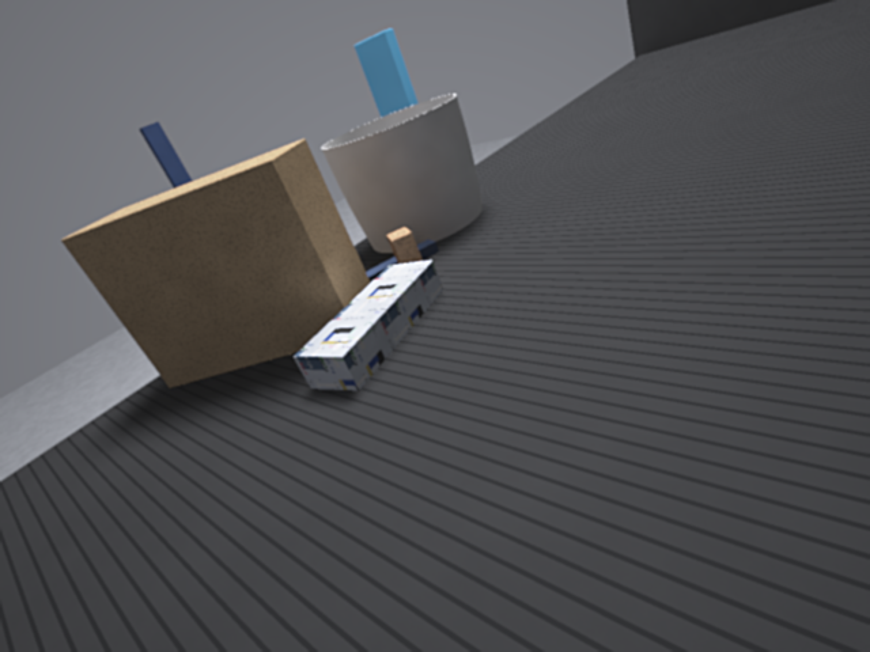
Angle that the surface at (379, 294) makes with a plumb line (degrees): 90
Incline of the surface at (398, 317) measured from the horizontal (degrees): 90
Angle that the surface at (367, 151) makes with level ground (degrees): 89
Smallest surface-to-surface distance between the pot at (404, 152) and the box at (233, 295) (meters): 0.098
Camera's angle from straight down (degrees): 63
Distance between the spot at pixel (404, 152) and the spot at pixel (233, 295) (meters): 0.254
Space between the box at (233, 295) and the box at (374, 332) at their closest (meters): 0.005
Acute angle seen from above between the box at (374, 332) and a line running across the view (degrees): 62
